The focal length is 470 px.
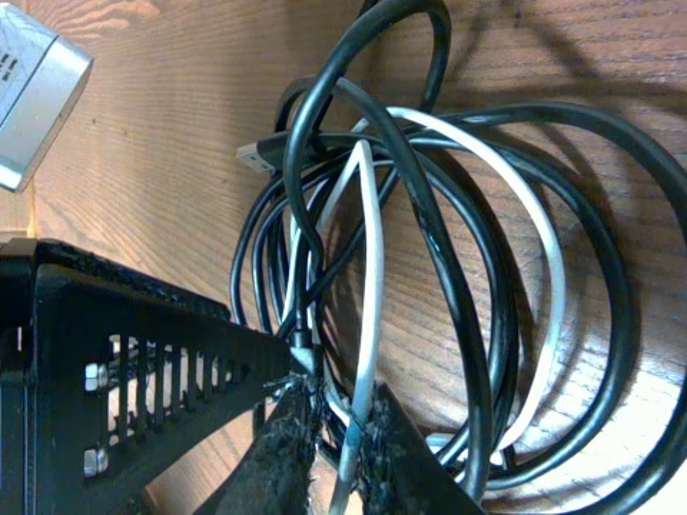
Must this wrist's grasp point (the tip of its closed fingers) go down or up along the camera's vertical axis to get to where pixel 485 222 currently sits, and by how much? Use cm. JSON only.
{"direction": "up", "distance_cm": 4.4}

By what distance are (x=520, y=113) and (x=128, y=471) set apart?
13.4 cm

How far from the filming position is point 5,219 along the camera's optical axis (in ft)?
2.28

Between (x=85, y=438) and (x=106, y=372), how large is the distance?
15 mm

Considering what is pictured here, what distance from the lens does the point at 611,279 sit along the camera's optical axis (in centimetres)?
10.7

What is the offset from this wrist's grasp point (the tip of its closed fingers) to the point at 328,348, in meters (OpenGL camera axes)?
(-0.003, -0.002, -0.094)

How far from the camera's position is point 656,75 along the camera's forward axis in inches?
3.97

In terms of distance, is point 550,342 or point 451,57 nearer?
point 550,342

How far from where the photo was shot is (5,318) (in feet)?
0.39

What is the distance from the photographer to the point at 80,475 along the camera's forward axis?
105 millimetres

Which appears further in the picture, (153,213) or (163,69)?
(153,213)

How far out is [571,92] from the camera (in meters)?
0.11

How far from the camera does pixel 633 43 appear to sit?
0.339 ft

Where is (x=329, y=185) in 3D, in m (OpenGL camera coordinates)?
(-0.005, 0.026, -0.167)

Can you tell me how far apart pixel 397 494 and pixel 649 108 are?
9.6 centimetres

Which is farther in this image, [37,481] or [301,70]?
[301,70]

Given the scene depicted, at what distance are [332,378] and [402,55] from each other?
120 millimetres

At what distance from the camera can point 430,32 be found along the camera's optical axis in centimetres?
14.3

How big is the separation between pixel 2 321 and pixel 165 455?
56mm

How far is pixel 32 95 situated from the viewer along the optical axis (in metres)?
0.11

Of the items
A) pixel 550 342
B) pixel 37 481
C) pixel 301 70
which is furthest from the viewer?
pixel 301 70

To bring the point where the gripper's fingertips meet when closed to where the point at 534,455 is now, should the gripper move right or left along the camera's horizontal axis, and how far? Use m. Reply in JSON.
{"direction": "right", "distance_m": 0.055}

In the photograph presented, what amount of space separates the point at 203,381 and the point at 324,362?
0.184 feet

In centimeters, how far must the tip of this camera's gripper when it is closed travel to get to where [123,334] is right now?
5.4

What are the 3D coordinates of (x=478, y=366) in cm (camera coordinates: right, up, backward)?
(2.8, -2.3, -9.7)

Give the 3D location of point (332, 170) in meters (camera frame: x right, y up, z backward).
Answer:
(-0.004, 0.030, -0.163)

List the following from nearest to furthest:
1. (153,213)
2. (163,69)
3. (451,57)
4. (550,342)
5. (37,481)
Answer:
(37,481), (550,342), (451,57), (163,69), (153,213)
